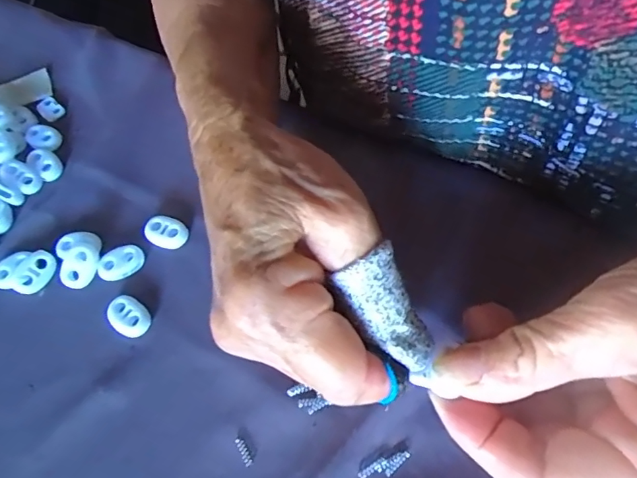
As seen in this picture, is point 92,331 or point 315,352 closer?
point 315,352

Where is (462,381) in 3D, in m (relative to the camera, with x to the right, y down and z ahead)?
(0.047, 0.046, 0.161)

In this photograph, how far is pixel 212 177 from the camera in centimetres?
17.0

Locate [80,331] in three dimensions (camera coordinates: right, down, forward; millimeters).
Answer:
(-113, 44, 227)

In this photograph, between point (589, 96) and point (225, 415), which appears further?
point (225, 415)

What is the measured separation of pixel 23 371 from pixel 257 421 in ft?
0.377

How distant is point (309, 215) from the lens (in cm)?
15.5

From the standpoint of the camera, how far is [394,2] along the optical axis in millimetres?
180

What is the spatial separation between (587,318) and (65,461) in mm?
207

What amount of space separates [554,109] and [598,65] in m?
0.027

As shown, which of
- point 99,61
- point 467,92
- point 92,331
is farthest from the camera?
point 99,61

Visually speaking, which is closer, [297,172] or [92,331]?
[297,172]

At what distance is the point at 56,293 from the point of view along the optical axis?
0.237 m

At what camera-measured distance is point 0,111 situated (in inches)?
10.86

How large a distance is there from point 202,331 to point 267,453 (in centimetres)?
6.1

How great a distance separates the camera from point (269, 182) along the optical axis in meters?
0.159

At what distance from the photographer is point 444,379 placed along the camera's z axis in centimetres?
16.4

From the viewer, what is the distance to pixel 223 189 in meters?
0.165

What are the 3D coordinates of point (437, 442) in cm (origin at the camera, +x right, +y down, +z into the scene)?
(4.6, 7.9, 19.1)

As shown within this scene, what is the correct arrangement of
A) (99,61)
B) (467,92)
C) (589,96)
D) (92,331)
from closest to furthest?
(589,96) → (467,92) → (92,331) → (99,61)

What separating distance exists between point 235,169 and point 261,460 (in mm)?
117

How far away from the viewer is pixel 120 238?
245mm

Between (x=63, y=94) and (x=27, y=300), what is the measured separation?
13.4 cm
